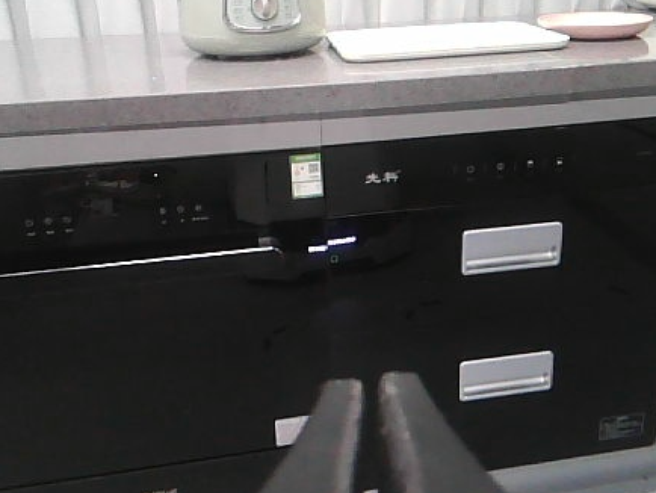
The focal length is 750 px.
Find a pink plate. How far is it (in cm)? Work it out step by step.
Position in the image: (561, 21)
Endpoints: (538, 24), (647, 24)
Apparent size = 647 - 538 = 109 px
True size ~ 18.3 cm
Distance from the camera = focal length * true size / apparent size = 750 * 18.3 / 109 = 125.9 cm
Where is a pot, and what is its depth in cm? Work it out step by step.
Position in the image: (242, 9)
Endpoints: (179, 9), (324, 9)
Apparent size = 324 - 179 = 145 px
True size ~ 23.2 cm
Distance from the camera = focal length * true size / apparent size = 750 * 23.2 / 145 = 120.0 cm
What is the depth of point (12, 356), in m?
1.075
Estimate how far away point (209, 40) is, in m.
1.182
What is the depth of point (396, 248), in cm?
114.0
